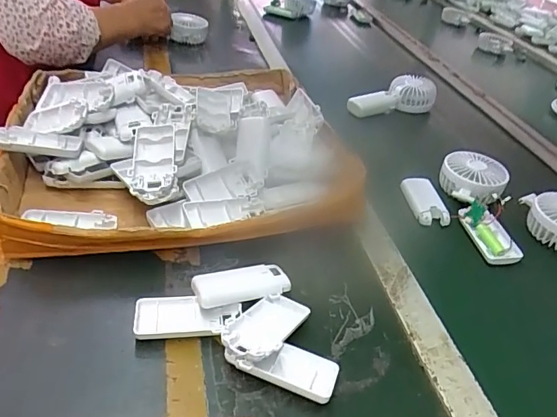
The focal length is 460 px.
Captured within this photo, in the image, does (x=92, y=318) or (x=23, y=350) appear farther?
(x=92, y=318)

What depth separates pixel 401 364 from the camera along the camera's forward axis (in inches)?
16.73

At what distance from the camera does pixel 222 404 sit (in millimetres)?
374

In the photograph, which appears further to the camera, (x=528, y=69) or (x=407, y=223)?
(x=528, y=69)

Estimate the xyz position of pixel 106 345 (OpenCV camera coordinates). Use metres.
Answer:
(-0.151, 0.121, 0.407)

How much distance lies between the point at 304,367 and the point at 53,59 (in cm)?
61.1

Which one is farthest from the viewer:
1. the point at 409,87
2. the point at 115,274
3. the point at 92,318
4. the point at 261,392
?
the point at 409,87

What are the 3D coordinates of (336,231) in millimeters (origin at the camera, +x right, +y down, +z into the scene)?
(66, 26, 526)

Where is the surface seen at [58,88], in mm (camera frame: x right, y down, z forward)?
(-285, -156, 600)

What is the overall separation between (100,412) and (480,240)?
1.539 ft

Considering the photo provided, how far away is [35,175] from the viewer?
560 mm

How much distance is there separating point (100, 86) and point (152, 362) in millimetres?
360

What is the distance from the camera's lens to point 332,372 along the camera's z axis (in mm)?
397

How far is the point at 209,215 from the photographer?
1.703 ft

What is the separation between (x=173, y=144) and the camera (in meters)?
0.537

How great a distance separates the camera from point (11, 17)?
0.657 m

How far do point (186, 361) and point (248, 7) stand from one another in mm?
1093

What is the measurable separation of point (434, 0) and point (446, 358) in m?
1.545

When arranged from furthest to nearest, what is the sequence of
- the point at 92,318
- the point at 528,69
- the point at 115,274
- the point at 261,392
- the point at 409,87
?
1. the point at 528,69
2. the point at 409,87
3. the point at 115,274
4. the point at 92,318
5. the point at 261,392

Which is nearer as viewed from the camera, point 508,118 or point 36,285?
point 36,285

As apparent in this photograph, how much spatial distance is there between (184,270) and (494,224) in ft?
1.287

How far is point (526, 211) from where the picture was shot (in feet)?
2.033

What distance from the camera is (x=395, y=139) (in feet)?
2.913
